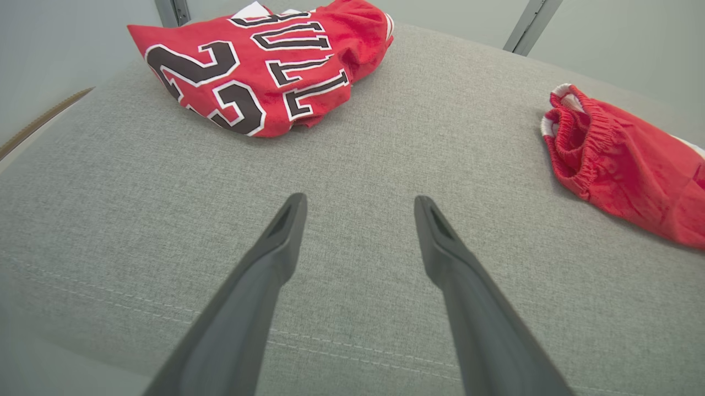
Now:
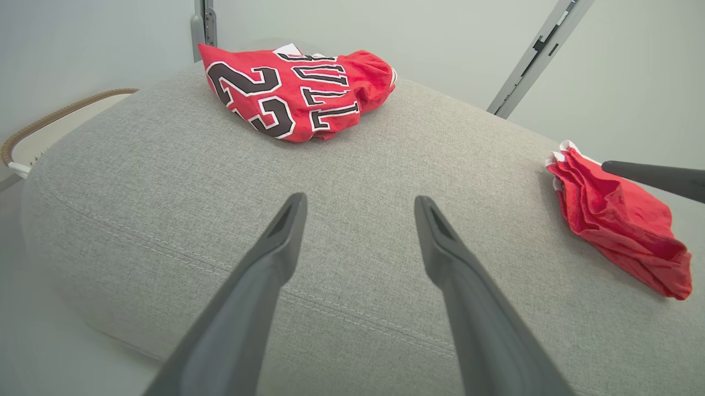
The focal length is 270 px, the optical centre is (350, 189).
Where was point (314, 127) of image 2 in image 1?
[291, 115]
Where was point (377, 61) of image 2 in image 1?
[364, 8]
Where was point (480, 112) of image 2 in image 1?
[501, 54]
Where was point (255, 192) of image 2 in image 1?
[228, 214]
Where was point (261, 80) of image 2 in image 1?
[212, 61]
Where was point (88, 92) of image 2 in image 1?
[55, 98]
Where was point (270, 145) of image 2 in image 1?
[241, 145]
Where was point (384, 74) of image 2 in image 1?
[376, 24]
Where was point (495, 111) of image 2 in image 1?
[514, 47]
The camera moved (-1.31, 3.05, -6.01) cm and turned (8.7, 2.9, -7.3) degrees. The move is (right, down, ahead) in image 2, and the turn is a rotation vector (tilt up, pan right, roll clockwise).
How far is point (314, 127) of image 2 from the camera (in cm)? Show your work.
Match in image 1: (291, 115)
Lens distortion: small
Corrected for the turn = (291, 115) rotated by (-8.7, -2.9, 7.3) degrees = (286, 149)
Disparity in x = 286 − 314 = -28 px
Pixels from centre = 286 − 350 = -64 px
Depth = (focal length × move right − pixels from centre × move ahead) / disparity = (270 × (-1.31) − (-64) × (-6.01)) / (-28) = (-353.7 − 384.64) / (-28) = -738.34 / (-28) = 26.4 cm
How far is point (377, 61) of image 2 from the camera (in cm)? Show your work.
Match in image 1: (364, 8)
Lens distortion: small
Corrected for the turn = (364, 8) rotated by (-8.7, -2.9, 7.3) degrees = (368, 65)
Disparity in x = 368 − 377 = -9 px, too small to triangulate
Depth by eye ≈ 33.3 cm
